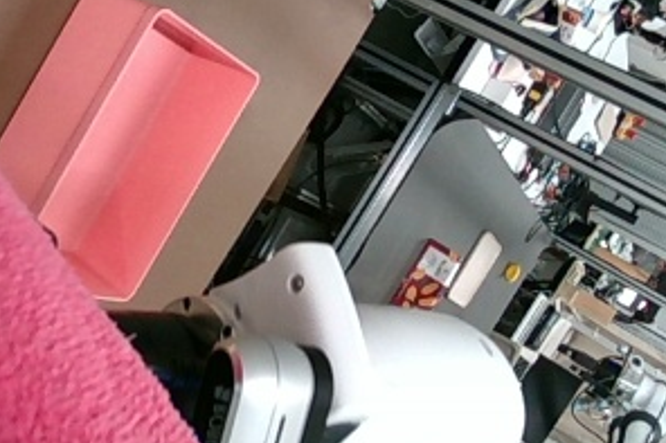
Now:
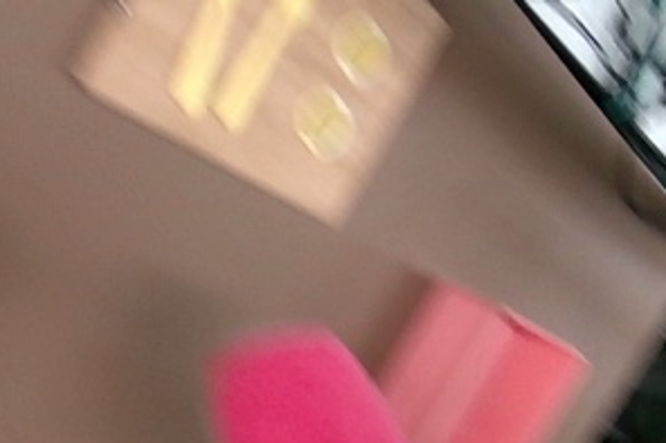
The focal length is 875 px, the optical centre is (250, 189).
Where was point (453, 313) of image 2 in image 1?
[107, 15]
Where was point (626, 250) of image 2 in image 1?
out of view
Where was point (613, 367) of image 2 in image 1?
[296, 104]
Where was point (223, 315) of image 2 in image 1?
out of view
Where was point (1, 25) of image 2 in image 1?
out of view
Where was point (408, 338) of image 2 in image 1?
[48, 45]
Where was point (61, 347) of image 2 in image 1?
out of view
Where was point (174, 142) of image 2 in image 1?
out of view
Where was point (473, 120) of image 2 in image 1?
out of view
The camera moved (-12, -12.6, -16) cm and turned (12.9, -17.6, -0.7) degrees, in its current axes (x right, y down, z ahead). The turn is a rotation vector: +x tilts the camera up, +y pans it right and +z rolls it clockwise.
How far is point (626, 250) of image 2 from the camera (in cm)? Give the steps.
Match in image 1: out of view, so can't triangulate
Estimated depth ~ 133.6 cm
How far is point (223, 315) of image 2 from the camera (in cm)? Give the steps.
Match in image 1: out of view, so can't triangulate
Estimated depth ~ 88.8 cm
